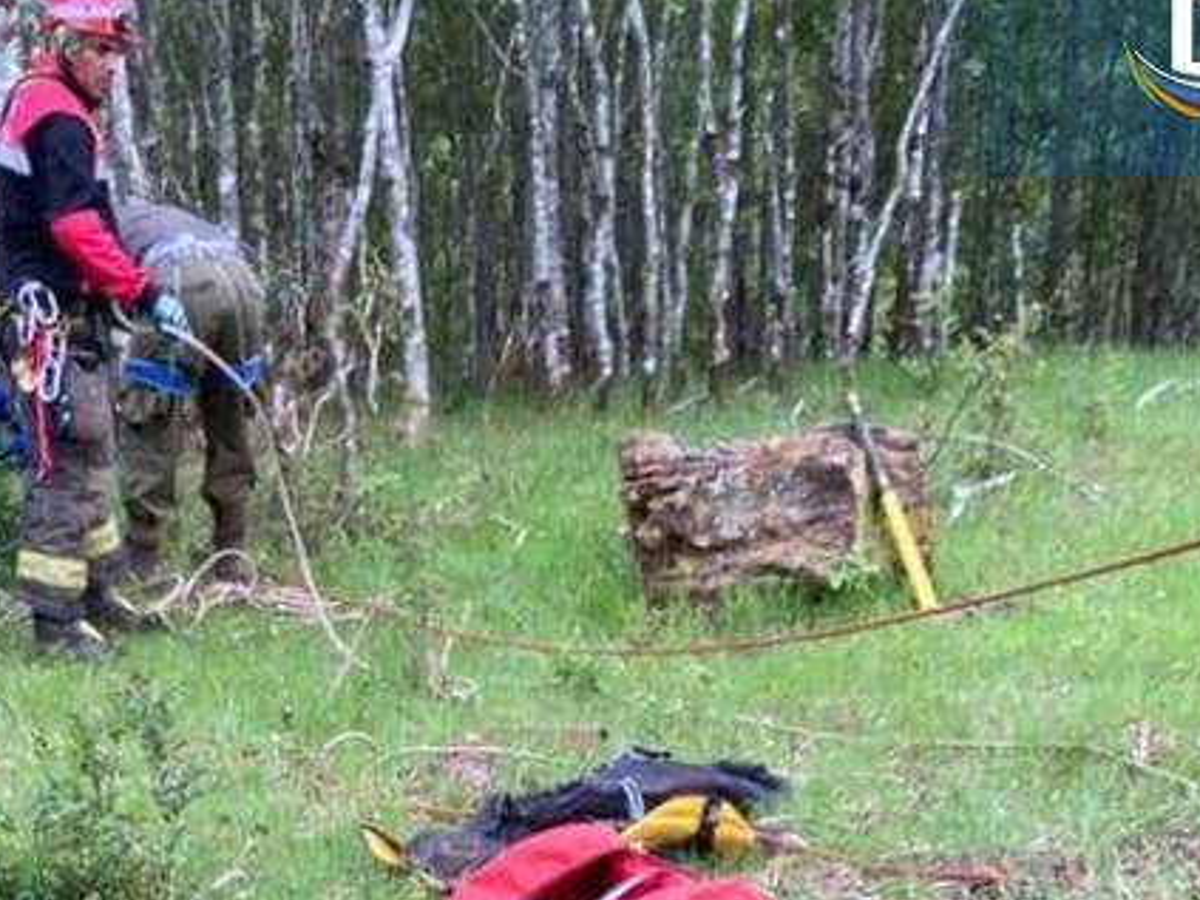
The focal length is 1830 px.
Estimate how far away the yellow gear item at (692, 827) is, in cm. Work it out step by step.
Opposite edges: (623, 827), (762, 839)
True size ≈ 32.5 cm
Size in pixels = √((762 - 623)² + (839 - 827)²) = 140 px
Depth = focal length · true size / size in pixels = 1830 · 32.5 / 140 = 424.8 cm
